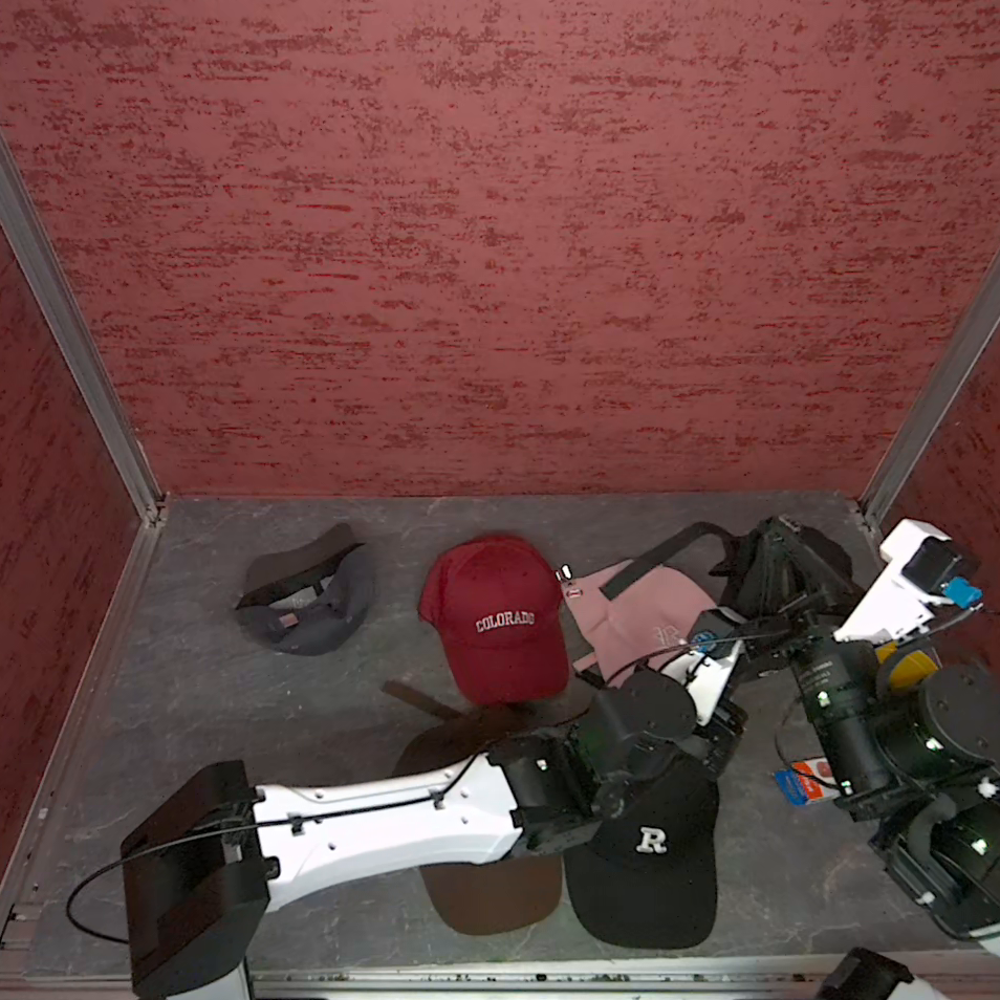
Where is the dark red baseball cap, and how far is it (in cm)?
(498, 610), 99.6 cm
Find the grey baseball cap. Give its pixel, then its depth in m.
(304, 598), 1.087 m
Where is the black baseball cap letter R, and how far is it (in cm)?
(650, 876), 84.8 cm
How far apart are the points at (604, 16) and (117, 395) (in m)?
0.80
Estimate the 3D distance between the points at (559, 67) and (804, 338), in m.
0.48
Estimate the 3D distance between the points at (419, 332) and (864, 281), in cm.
57.9
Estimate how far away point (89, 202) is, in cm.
89.6
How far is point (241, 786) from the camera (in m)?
0.46
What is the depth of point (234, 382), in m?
1.10
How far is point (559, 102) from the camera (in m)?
0.80
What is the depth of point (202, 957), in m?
0.44
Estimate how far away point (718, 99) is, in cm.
80.3
